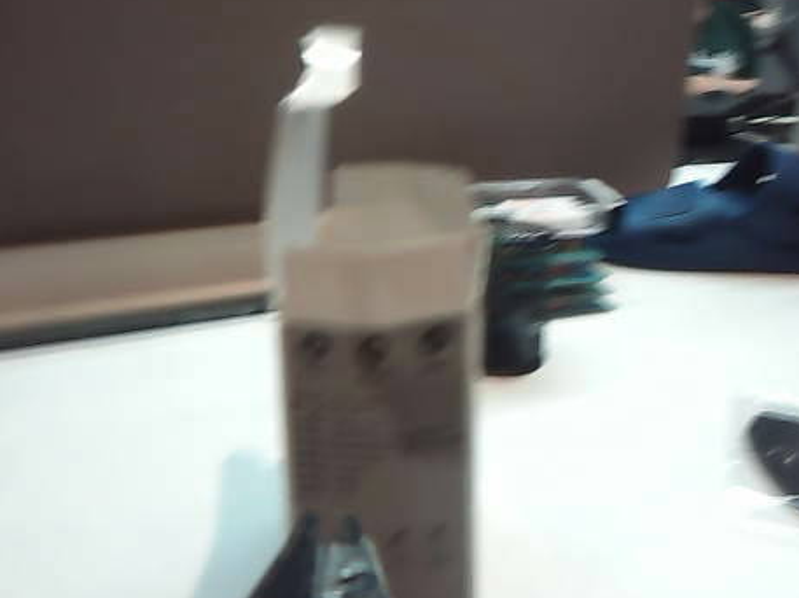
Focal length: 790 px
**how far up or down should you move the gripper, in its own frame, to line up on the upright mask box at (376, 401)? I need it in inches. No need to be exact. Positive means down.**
5

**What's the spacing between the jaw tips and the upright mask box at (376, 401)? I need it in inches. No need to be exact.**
8

